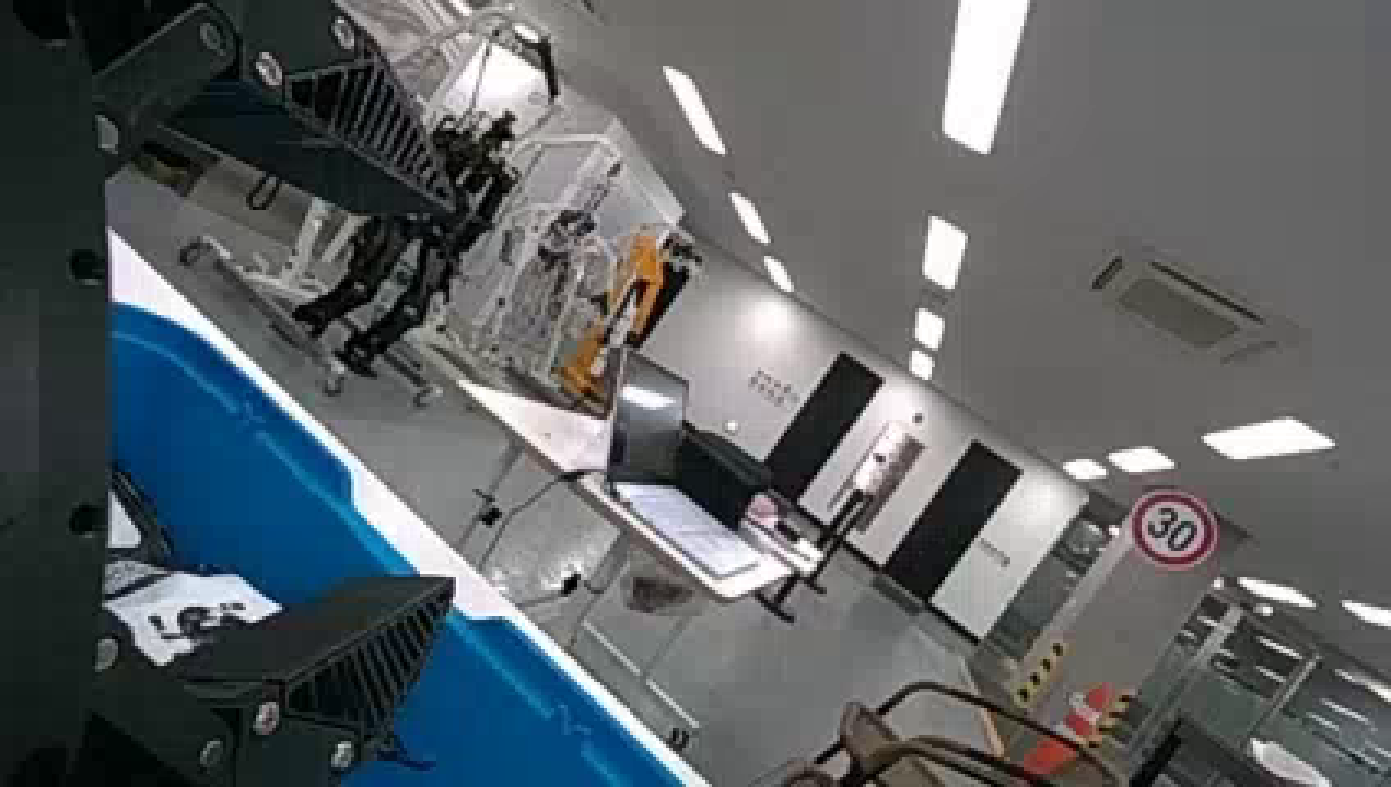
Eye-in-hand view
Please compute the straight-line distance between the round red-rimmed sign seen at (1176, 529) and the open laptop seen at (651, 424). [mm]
4104 mm

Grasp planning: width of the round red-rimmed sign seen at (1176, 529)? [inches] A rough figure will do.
20 in

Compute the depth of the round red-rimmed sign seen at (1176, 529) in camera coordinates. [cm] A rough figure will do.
416 cm

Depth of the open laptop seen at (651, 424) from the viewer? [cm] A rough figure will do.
133 cm

